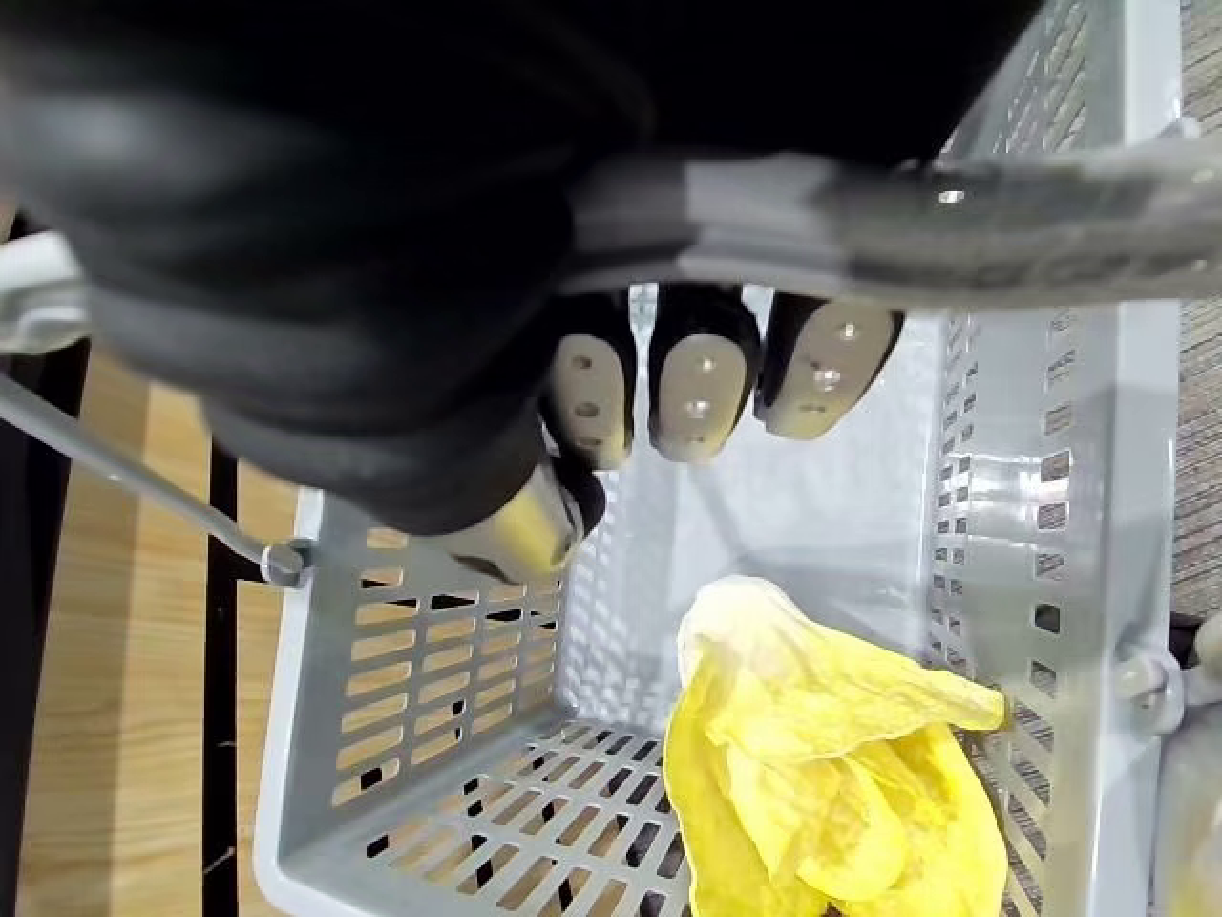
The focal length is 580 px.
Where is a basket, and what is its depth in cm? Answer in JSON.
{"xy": [464, 759], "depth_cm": 29.7}
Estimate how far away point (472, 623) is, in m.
0.313
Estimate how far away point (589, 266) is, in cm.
6.2
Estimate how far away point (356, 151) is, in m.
0.043
